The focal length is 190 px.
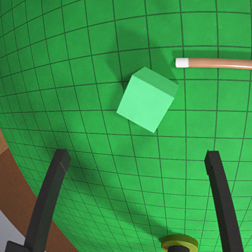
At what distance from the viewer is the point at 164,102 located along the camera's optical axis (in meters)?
0.17

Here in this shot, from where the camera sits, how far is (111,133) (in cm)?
27.8

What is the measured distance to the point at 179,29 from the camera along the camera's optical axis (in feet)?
0.58

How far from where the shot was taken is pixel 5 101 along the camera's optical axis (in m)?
0.35

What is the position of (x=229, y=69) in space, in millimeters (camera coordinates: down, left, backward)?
(-64, -113, -177)

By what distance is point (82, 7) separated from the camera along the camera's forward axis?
20.3 cm

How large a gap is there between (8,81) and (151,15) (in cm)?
29.9

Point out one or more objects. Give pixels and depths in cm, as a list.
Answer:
- block (147, 99): 18.1 cm
- pen (233, 64): 16.3 cm

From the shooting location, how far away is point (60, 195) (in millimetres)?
439

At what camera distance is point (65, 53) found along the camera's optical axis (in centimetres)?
24.3

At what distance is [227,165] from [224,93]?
11.1cm

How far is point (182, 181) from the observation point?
0.28 meters

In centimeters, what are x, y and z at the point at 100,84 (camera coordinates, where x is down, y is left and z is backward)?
(-5.6, 3.6, -24.6)
